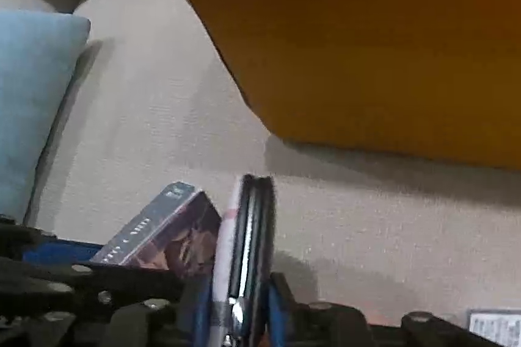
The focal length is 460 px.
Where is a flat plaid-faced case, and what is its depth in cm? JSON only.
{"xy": [243, 252], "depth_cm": 12.7}
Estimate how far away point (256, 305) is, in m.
0.122
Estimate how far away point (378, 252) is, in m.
0.228
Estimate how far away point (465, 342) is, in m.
0.078
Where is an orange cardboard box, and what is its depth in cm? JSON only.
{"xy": [460, 57], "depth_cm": 15.8}
